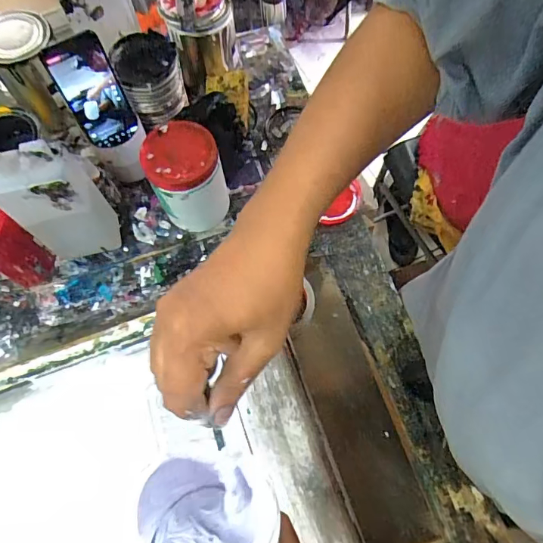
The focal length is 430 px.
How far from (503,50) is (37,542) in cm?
70.7

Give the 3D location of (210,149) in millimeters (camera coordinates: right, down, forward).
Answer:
(-79, -158, 560)

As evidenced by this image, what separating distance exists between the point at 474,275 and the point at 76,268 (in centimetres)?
57.9

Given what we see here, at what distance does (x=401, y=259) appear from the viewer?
5.131 feet

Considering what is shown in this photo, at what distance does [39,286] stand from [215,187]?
1.012ft

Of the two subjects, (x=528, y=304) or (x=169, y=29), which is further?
(x=169, y=29)

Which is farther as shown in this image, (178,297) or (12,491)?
(12,491)

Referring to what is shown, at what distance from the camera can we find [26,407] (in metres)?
0.588

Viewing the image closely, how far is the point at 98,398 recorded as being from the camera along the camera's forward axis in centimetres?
59.2

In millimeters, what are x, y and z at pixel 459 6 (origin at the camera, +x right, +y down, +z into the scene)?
(118, -167, 271)

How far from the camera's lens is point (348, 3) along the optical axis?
1.855 metres

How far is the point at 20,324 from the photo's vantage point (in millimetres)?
653

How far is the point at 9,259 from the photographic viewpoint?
0.579 metres

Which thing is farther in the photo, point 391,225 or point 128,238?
point 391,225

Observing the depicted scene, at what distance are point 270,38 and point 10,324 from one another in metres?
0.697

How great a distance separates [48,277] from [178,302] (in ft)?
1.635

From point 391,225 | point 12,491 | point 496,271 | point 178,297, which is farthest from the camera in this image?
point 391,225

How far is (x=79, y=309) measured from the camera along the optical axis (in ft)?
2.165

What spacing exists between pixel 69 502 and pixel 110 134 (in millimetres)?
516

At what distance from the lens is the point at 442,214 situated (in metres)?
0.889

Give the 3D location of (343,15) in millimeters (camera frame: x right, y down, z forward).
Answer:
(331, -1173, 1976)

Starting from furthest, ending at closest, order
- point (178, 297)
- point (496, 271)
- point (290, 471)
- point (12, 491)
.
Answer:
point (12, 491) → point (290, 471) → point (496, 271) → point (178, 297)

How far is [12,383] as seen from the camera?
0.566m
